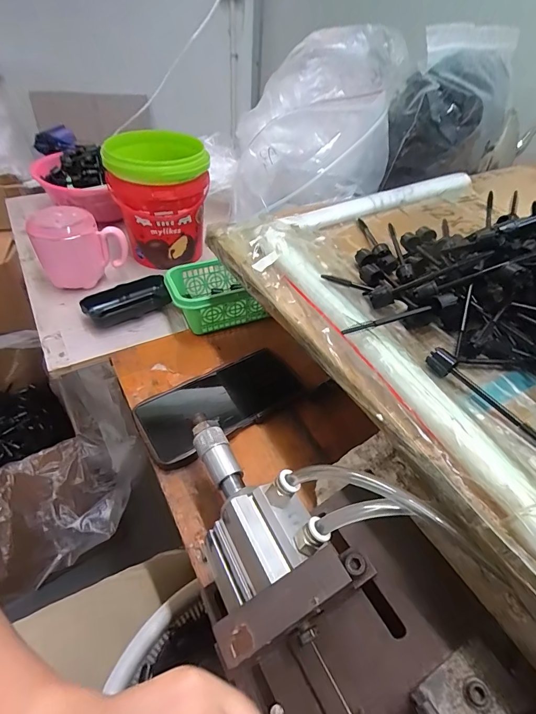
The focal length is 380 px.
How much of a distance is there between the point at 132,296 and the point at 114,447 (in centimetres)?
30.6

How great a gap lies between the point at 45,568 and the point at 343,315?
652 mm

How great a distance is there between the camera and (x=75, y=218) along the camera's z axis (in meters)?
0.47

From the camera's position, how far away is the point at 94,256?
0.49 metres

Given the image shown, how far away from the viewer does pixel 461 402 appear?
0.748 ft

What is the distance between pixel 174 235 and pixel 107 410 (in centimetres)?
38.3

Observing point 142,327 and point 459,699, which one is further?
point 142,327

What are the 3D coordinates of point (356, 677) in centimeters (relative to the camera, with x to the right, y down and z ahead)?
(5.1, 18.3, 21.4)

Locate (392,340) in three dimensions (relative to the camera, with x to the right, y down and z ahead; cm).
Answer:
(8.3, -1.1, 25.2)

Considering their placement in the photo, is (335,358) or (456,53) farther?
(456,53)

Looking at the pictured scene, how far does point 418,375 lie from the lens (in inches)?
8.94

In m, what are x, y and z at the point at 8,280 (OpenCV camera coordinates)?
(-0.907, -0.268, 1.315)

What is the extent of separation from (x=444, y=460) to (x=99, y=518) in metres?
0.58

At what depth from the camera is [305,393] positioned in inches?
15.49

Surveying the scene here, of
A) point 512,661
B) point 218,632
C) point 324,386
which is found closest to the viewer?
point 218,632

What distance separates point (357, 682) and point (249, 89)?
6.238ft

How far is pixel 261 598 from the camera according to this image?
18.7 cm

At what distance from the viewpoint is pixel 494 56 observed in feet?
1.69

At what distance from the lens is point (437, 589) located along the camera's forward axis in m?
0.23

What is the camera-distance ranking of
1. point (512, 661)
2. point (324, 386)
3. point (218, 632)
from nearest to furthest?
point (218, 632) → point (512, 661) → point (324, 386)

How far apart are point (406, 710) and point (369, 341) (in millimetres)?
206

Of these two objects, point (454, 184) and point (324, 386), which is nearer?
point (324, 386)

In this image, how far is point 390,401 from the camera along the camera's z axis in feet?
0.74
